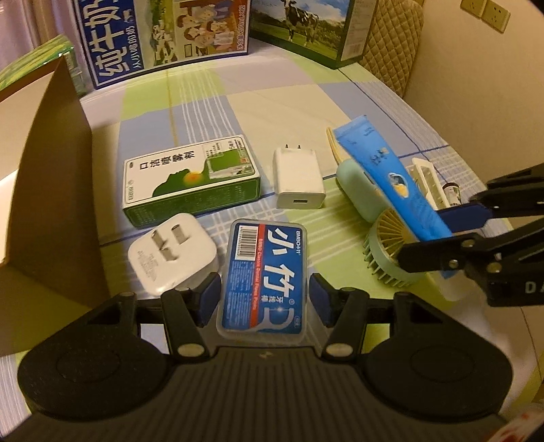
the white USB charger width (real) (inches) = 1.7
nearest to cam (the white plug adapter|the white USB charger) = white plug adapter
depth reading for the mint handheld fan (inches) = 7.1
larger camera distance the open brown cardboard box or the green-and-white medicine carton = green-and-white medicine carton
